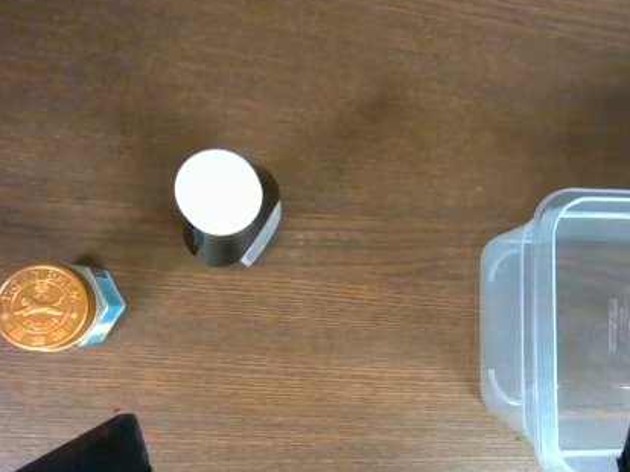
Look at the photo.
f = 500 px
**Question:** For alignment with the gold-lidded jar at column 44, row 311, what lateral step should the arm take? (Unit: cm) Use a full sentence.
**Answer:** Compared with the fingertips, the gold-lidded jar at column 44, row 311 sits off to the side by 15.2 centimetres to the left.

**Question:** How far must you still advance to be level with the gold-lidded jar at column 44, row 311? (Unit: cm) Use a full sentence.
**Answer:** The fingertips would come level with the gold-lidded jar at column 44, row 311 after a forward move of 11.4 centimetres.

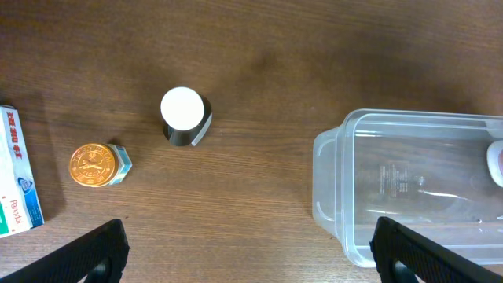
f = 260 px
**Question:** For alignment with the white cap at column 182, row 106, what lateral step should the arm take? (Unit: cm) Use a full sentence.
**Answer:** Compared with the fingertips, the white cap at column 182, row 106 sits off to the side by 4.9 centimetres to the left.

**Question:** How far must you still advance to be level with the white cap at column 182, row 106? (Unit: cm) Use a full sentence.
**Answer:** The fingertips would come level with the white cap at column 182, row 106 after a forward move of 10.4 centimetres.

